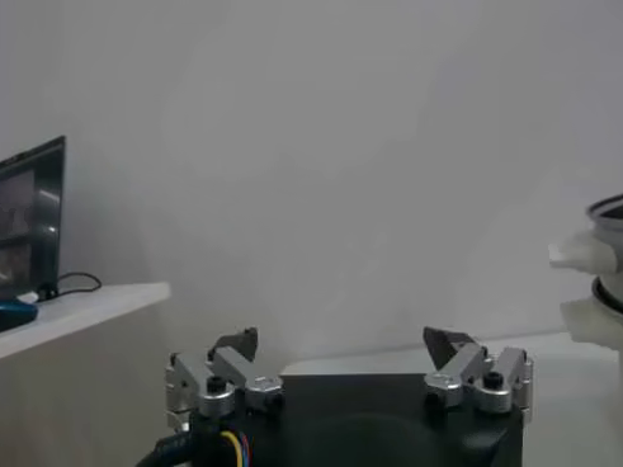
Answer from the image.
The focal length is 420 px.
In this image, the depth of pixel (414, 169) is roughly 66.5 cm.
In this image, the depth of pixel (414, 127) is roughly 65.7 cm.
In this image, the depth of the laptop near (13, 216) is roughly 74.2 cm.
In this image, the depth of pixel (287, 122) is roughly 71.2 cm.
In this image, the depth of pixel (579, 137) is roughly 59.5 cm.
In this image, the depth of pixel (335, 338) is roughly 73.7 cm.
